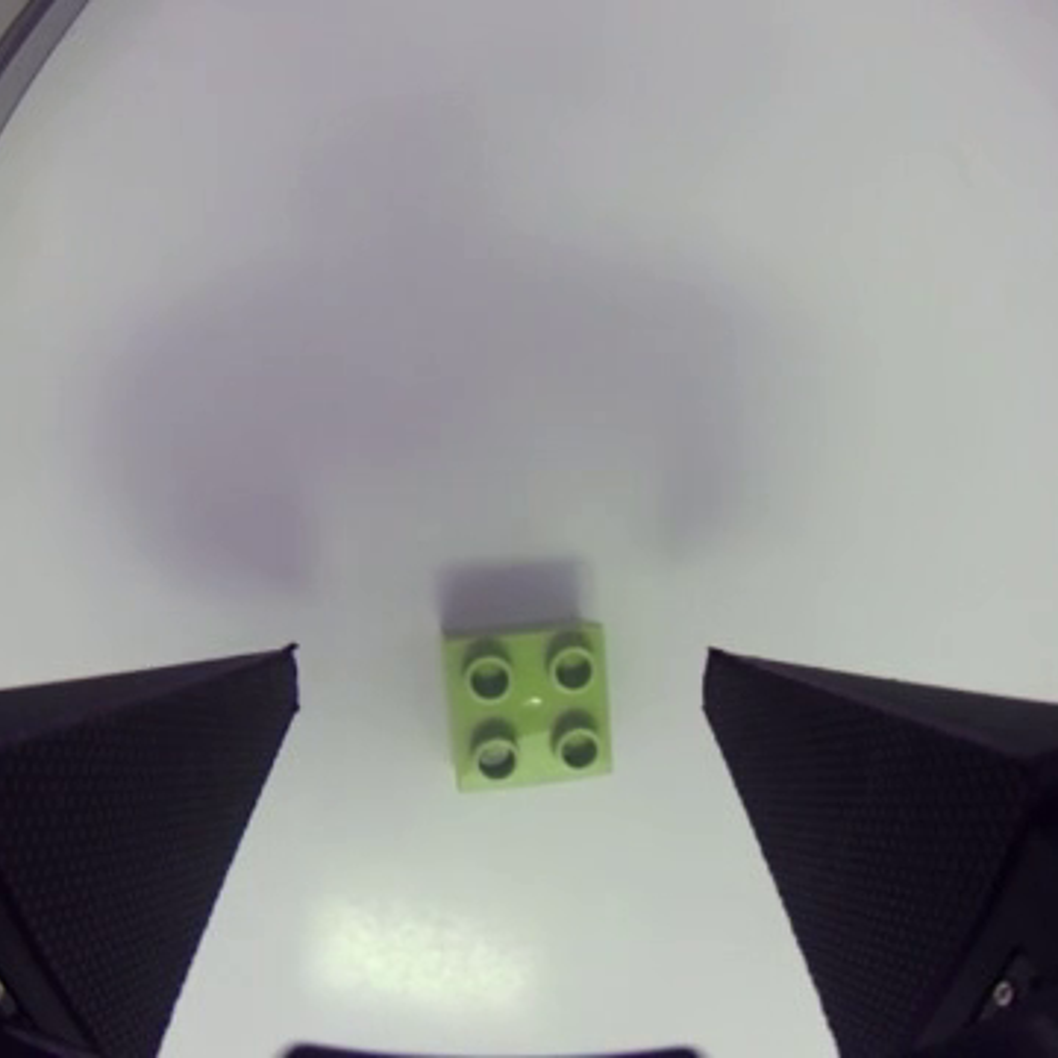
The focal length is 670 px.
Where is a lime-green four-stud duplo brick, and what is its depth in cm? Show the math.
Pixel: (533, 709)
Opposite edges: (451, 710), (605, 693)
Apparent size = √((605 − 451)² + (710 − 693)²) = 155 px
True size ≈ 3.1 cm
Depth = focal length × true size ÷ apparent size = 670 × 3.1 ÷ 155 = 13.4 cm
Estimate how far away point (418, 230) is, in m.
0.153
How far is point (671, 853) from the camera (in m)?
0.146
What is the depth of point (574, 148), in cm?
16.1
